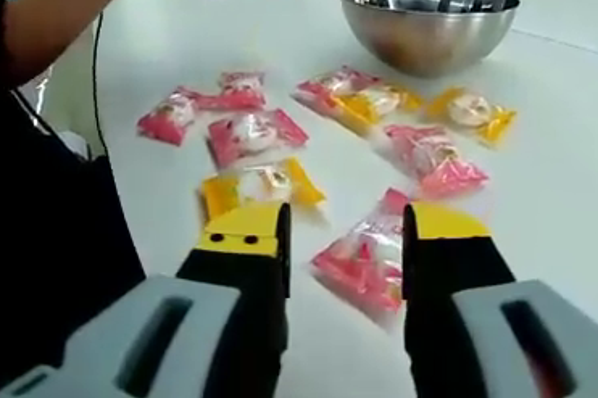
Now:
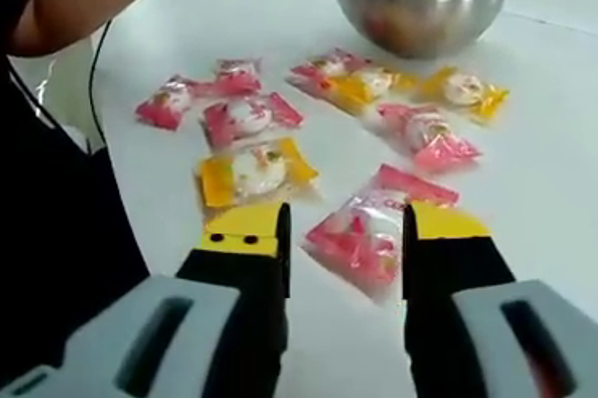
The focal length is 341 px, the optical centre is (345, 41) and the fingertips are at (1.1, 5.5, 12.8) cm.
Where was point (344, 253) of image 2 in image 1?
[351, 279]
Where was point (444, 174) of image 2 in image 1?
[450, 199]
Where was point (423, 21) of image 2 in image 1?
[431, 41]
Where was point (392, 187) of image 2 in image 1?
[399, 213]
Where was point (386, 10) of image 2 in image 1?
[394, 28]
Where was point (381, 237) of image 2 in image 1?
[388, 264]
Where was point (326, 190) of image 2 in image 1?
[333, 215]
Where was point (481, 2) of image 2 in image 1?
[490, 22]
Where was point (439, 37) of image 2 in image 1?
[446, 57]
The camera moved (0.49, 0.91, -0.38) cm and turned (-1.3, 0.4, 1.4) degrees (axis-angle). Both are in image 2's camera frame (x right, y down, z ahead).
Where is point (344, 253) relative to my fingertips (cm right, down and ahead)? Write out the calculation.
Same point in image 1: (351, 279)
Lens distortion: too large to triangulate
Depth ~ 14.1 cm
Right of the camera ~ 0.0 cm
Down from the camera ~ 10.2 cm
From the fingertips = (right, down, depth) - fingertips = (0.0, 10.2, 14.1) - (1.1, 5.5, 12.8) = (-1.1, 4.7, 1.3) cm
Between the fingers? no
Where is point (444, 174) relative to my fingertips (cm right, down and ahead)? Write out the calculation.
Same point in image 1: (450, 199)
Lens distortion: too large to triangulate
Depth ~ 20.1 cm
Right of the camera ~ 6.4 cm
Down from the camera ~ 8.6 cm
From the fingertips = (right, down, depth) - fingertips = (6.4, 8.6, 20.1) - (1.1, 5.5, 12.8) = (5.3, 3.1, 7.3) cm
Between the fingers? no
